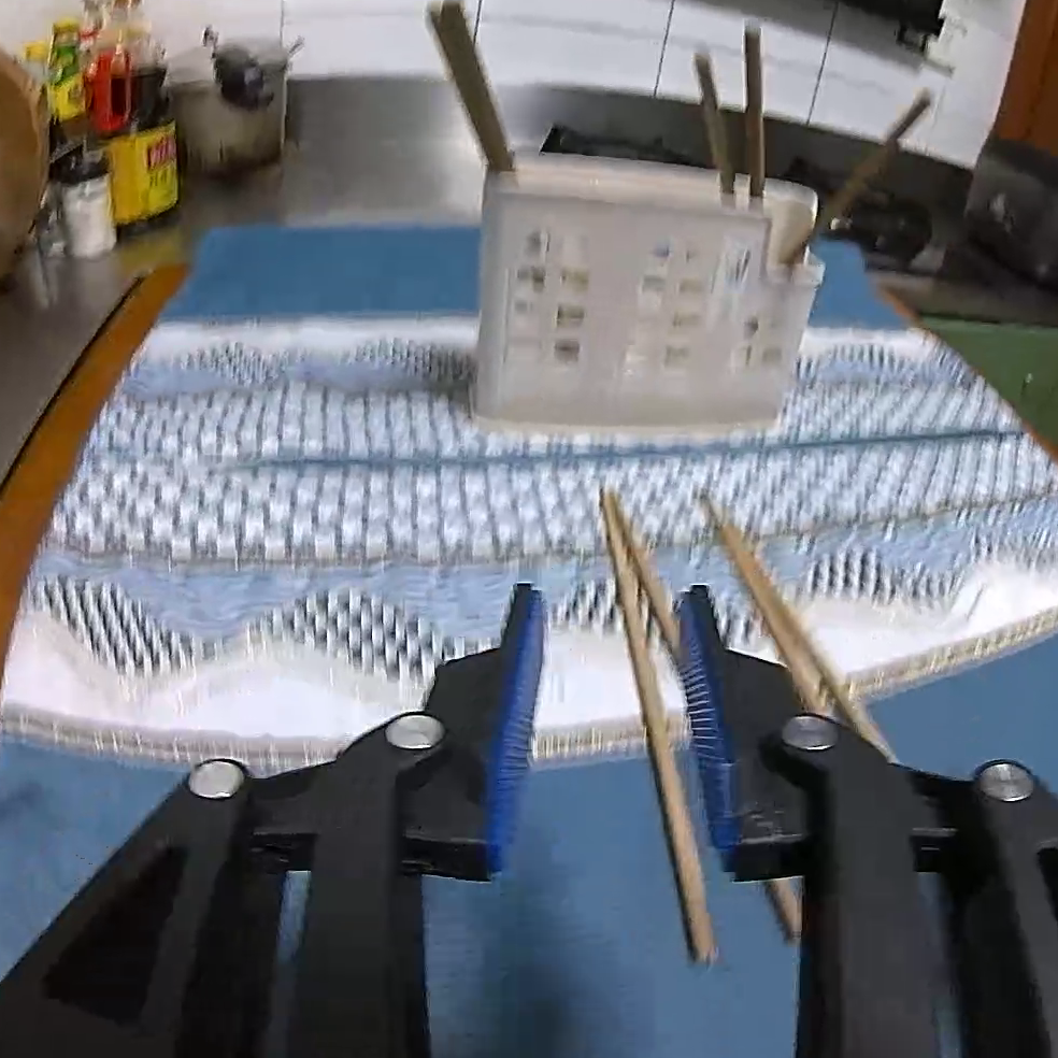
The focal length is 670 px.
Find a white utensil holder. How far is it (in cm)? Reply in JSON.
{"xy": [642, 303], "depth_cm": 33.8}
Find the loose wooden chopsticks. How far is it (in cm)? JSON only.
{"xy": [658, 712], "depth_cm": 24.6}
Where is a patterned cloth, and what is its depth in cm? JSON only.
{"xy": [303, 497], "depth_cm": 30.5}
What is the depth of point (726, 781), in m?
0.071
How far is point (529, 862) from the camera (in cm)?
19.2
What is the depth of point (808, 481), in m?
0.385
